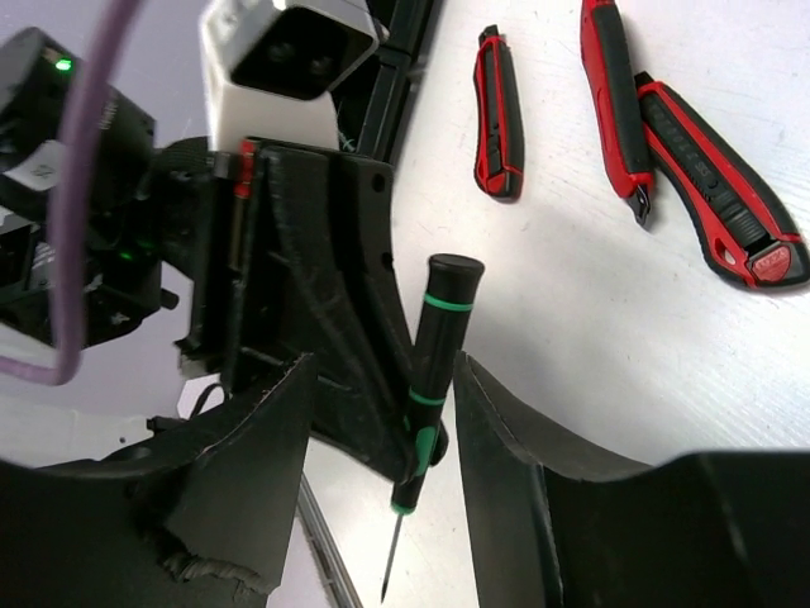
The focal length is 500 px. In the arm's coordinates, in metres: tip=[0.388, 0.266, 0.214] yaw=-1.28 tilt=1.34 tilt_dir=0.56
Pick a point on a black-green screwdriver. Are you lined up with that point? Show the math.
Black-green screwdriver: at (453, 275)
Spot straight below the gripper: (434, 376)
Gap right in the image ≈ 0.019 m
Gap up in the image ≈ 0.027 m
Image right, in the arm's axes = (cos(yaw), sin(yaw)) = (cos(-1.28), sin(-1.28)) = (0.287, -0.958)
Image up, in the arm's axes = (-sin(yaw), cos(yaw)) = (0.958, 0.287)
Move = gap right × image right + gap up × image up = 0.019 × (0.287, -0.958) + 0.027 × (0.958, 0.287) = (0.031, -0.010) m
Goal = tip + move = (0.388, 0.266) + (0.031, -0.010) = (0.419, 0.256) m
Length of the move = √(0.031² + (-0.010)²) = 0.033 m
Lined up (within 0.02 m)? 0.033 ≥ 0.02, so no
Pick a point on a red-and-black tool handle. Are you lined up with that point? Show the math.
Red-and-black tool handle: at (752, 246)
Spot straight below the gripper: (434, 376)
Gap right in the image ≈ 0.063 m
Gap up in the image ≈ 0.075 m
Image right, in the arm's axes = (cos(yaw), sin(yaw)) = (cos(-1.28), sin(-1.28)) = (0.287, -0.958)
Image up, in the arm's axes = (-sin(yaw), cos(yaw)) = (0.958, 0.287)
Move = gap right × image right + gap up × image up = 0.063 × (0.287, -0.958) + 0.075 × (0.958, 0.287) = (0.090, -0.039) m
Goal = tip + move = (0.388, 0.266) + (0.090, -0.039) = (0.478, 0.227) m
Length of the move = √(0.090² + (-0.039)²) = 0.098 m
Lined up (within 0.02 m)? 0.098 ≥ 0.02, so no
